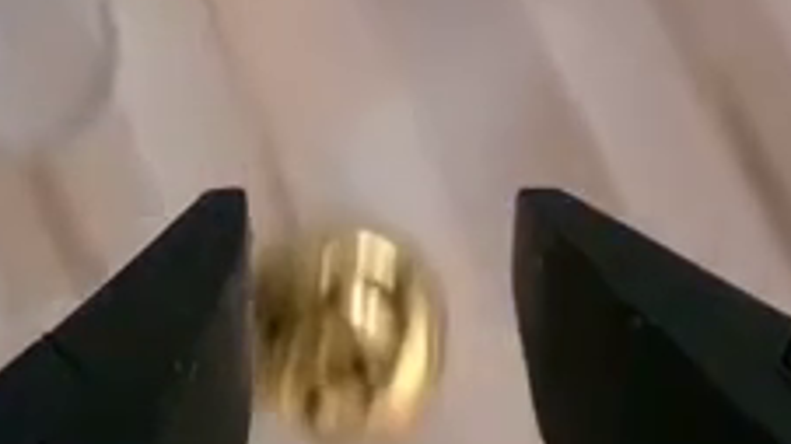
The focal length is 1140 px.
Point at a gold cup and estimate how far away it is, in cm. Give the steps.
Location: (348, 305)
Endpoints: (348, 232), (348, 442)
Size in the image = 442 - 232 = 210 px
Actual size ≈ 6.6 cm
Distance from the camera = focal length × actual size / size in the image = 1140 × 6.6 / 210 = 35.8 cm
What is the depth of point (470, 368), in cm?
34.9
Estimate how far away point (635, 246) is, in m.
0.092
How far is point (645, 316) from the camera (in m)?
0.079
